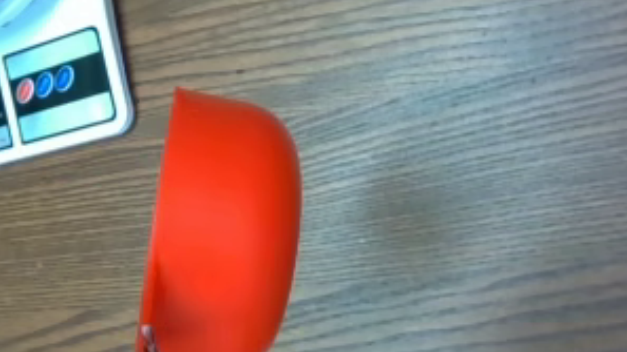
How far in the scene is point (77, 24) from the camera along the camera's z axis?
1.225 feet

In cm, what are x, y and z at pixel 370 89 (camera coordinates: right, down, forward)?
(2.7, -4.4, 35.9)

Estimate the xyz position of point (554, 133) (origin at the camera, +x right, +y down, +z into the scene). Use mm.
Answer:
(106, -20, 340)

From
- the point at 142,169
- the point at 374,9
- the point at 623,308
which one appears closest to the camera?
the point at 623,308

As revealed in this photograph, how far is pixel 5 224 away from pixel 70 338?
0.08m

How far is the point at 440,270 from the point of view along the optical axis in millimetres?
349

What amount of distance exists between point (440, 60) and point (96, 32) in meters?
0.18

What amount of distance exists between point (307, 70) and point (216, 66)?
2.01 inches

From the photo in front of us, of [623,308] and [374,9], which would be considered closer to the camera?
[623,308]

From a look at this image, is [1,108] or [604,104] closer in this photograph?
[604,104]

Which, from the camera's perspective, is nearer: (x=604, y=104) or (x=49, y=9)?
(x=604, y=104)

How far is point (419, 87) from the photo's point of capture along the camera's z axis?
354mm

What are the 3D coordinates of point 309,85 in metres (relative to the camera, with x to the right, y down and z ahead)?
(-0.003, -0.048, 0.366)

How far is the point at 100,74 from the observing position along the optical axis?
1.221 ft

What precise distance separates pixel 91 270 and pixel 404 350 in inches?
7.04

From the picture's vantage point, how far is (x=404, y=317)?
13.86 inches

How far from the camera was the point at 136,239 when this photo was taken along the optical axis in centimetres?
38.4

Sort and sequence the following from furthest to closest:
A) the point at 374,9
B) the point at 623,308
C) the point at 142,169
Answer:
the point at 142,169, the point at 374,9, the point at 623,308

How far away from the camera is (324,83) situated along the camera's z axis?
364 millimetres

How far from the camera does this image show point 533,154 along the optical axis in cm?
34.2

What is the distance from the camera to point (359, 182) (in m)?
0.36

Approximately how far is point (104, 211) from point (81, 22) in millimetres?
111

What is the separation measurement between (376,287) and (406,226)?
1.33 inches
